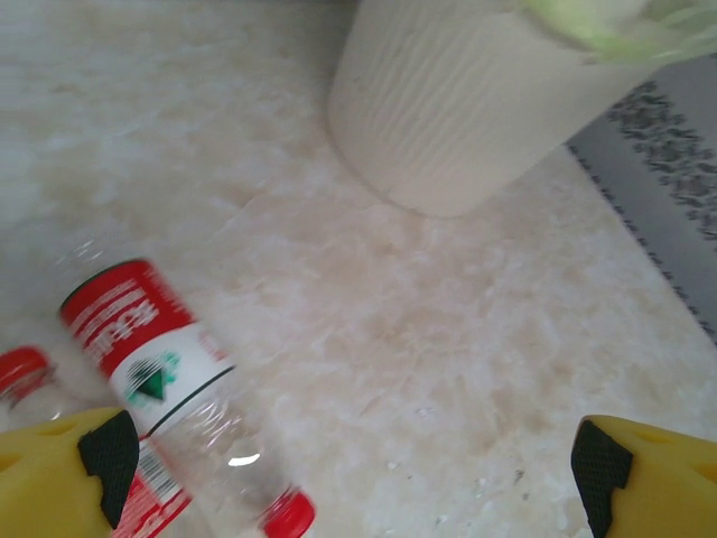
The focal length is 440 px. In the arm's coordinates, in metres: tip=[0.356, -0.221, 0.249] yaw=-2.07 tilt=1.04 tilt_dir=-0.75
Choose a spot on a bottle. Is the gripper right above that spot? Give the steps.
Bottle: at (36, 398)
Going straight down, the gripper lands at: (207, 497)
Offset right in the image ≈ -0.111 m
Offset up in the image ≈ 0.050 m
Image right, in the arm's axes = (cos(yaw), sin(yaw)) = (cos(-2.07), sin(-2.07)) = (-0.479, -0.878)
Image up, in the arm's axes = (-sin(yaw), cos(yaw)) = (0.878, -0.479)
Move = offset right × image right + offset up × image up = -0.111 × (-0.479, -0.878) + 0.050 × (0.878, -0.479) = (0.097, 0.074) m
Goal = tip + move = (0.356, -0.221) + (0.097, 0.074) = (0.453, -0.147) m
Distance to move = √(0.097² + 0.074²) = 0.122 m
Lined up (within 0.02 m)? 0.122 ≥ 0.02, so no
